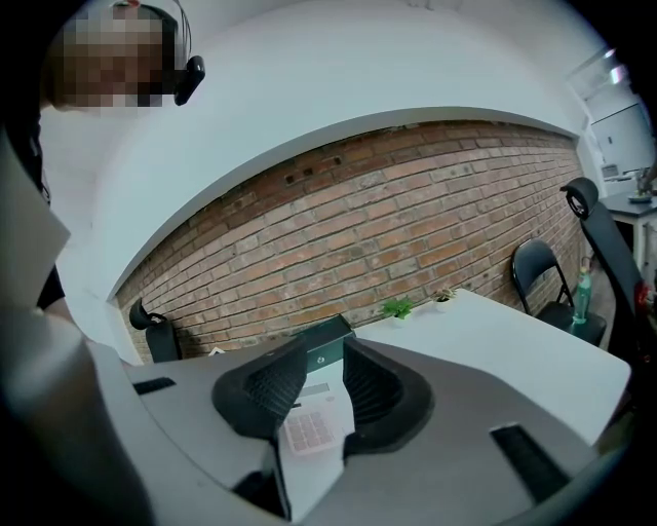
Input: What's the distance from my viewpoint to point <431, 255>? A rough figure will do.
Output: about 0.55 m
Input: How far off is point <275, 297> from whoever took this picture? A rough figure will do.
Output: about 0.62 m
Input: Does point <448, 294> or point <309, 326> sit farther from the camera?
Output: point <309, 326>
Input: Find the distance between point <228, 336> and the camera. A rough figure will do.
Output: about 0.67 m
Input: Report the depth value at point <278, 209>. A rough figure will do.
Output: about 0.59 m
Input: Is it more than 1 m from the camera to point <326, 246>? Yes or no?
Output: no
